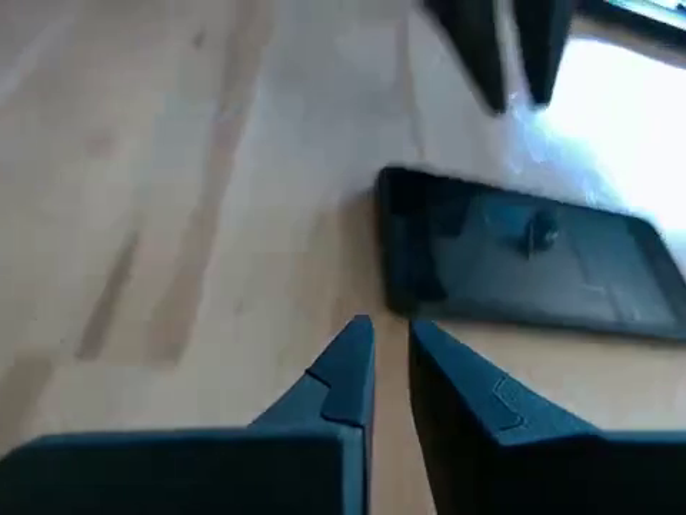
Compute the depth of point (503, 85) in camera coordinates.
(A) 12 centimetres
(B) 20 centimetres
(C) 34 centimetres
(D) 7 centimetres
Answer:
B
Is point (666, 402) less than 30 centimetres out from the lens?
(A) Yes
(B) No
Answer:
A
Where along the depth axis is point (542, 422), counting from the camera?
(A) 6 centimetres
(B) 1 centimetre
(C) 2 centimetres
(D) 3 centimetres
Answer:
A
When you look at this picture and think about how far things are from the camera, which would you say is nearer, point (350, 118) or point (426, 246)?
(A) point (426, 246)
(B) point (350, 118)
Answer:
A
